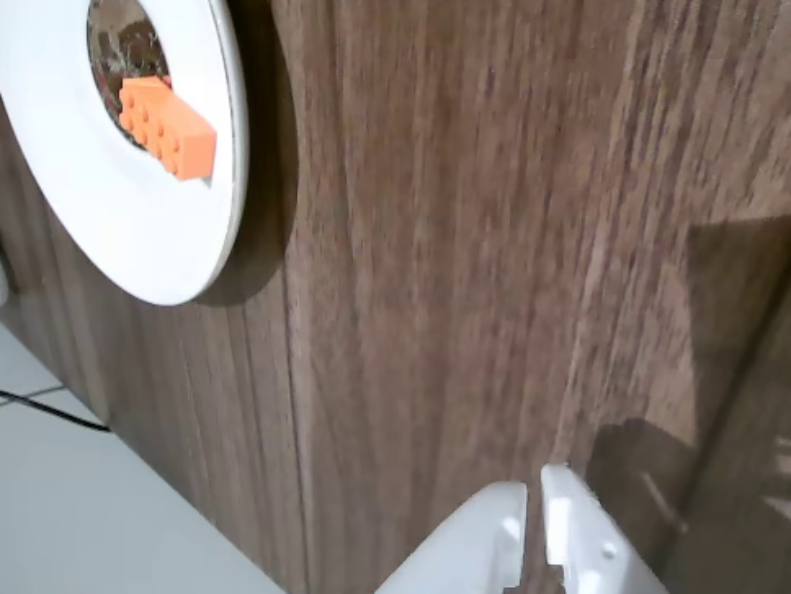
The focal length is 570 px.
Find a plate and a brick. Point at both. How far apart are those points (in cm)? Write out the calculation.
Plate: pixel (151, 233), depth ≈ 22.8 cm
Brick: pixel (167, 130), depth ≈ 18.2 cm
Gap across the image ≈ 4.3 cm
Depth gap = 22.8 − 18.2 = 4.6 cm
Straight-line distance = √(gap across the image² + depth gap²) = √(4.3² + 4.6²) = 6.3 cm
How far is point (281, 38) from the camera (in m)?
0.168
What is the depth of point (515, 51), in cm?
12.5
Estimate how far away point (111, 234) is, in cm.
24.4
